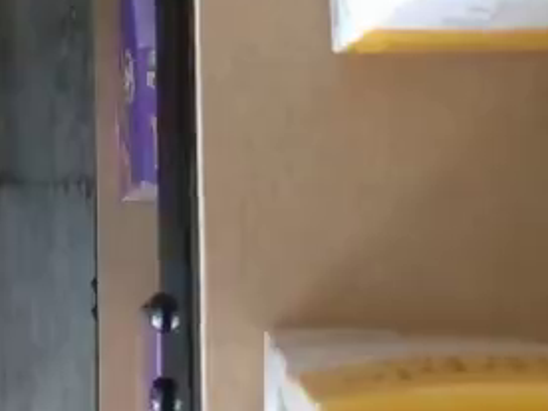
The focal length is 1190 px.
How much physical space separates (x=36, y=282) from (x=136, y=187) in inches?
9.38

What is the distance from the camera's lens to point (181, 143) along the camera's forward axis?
28.7 cm

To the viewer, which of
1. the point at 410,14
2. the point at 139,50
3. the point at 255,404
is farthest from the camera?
the point at 139,50

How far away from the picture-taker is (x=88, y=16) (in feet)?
3.27

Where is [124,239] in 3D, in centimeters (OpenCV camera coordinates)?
(-11.5, 2.6, 91.7)

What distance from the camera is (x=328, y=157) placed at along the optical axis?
0.860 ft

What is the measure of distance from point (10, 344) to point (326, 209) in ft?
2.46

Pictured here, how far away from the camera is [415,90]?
26.6 centimetres

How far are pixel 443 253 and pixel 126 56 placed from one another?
0.53 meters

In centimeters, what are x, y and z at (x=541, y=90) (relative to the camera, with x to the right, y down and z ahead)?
(6.0, -2.6, 27.0)

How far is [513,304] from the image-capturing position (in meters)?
0.27

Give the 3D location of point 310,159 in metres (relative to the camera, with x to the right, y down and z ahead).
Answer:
(0.008, -0.010, 0.262)

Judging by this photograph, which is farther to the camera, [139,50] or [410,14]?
[139,50]

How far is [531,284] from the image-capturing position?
267mm

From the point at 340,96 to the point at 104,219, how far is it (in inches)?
26.35

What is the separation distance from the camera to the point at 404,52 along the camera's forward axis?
0.26 metres

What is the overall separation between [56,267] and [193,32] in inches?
28.94

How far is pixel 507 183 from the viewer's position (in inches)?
10.54

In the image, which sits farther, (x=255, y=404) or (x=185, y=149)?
(x=185, y=149)

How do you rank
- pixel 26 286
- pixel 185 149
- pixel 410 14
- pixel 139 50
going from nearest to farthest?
pixel 410 14 → pixel 185 149 → pixel 139 50 → pixel 26 286

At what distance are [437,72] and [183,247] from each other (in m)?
0.07

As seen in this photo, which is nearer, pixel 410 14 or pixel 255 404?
pixel 410 14

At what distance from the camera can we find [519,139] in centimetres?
26.9
